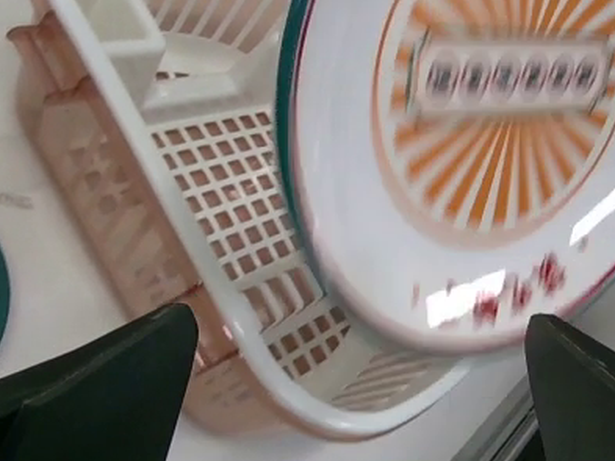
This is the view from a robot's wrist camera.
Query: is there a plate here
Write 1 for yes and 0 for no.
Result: 1
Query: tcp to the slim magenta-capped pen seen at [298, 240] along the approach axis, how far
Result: There isn't a slim magenta-capped pen in this view.
